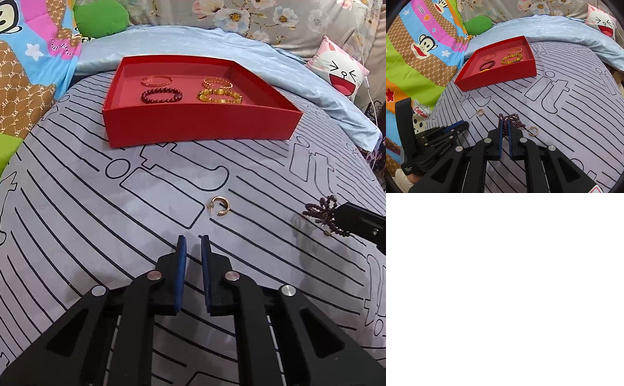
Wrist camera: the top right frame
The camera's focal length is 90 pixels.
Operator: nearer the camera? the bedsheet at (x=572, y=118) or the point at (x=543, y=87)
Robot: The bedsheet at (x=572, y=118).
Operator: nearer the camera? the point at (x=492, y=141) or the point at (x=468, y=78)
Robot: The point at (x=492, y=141).
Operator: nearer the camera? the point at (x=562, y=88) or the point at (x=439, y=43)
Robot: The point at (x=562, y=88).
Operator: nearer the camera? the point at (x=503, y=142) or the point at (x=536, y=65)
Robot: The point at (x=503, y=142).
